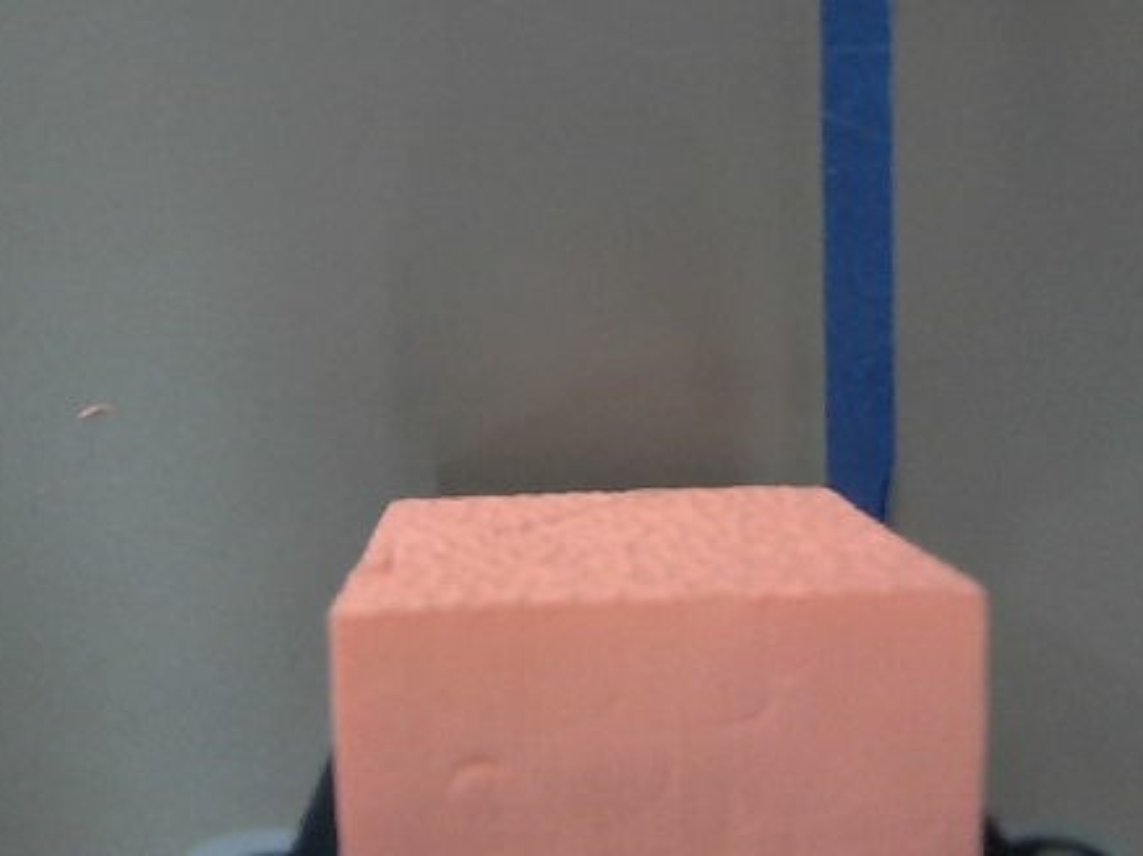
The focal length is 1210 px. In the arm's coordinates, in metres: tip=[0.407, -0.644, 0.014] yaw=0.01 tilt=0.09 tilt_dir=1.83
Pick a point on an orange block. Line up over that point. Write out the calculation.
Orange block: pixel (638, 716)
Going straight down, the gripper lands at: (619, 753)
Offset right in the picture ~ 0.000 m
Offset up in the picture ~ 0.019 m
Picture right, in the arm's axes = (cos(yaw), sin(yaw)) = (cos(0.01), sin(0.01)) = (1.000, 0.010)
Picture up, in the arm's axes = (-sin(yaw), cos(yaw)) = (-0.010, 1.000)
Move = offset right * picture right + offset up * picture up = 0.000 * (1.000, 0.010) + 0.019 * (-0.010, 1.000) = (0.000, 0.019) m
Goal = tip + move = (0.407, -0.644) + (0.000, 0.019) = (0.407, -0.625) m
Distance to move = sqrt(0.000**2 + 0.019**2) = 0.019 m
Lined up before the move (within 0.02 m)? 0.019 < 0.02, so yes
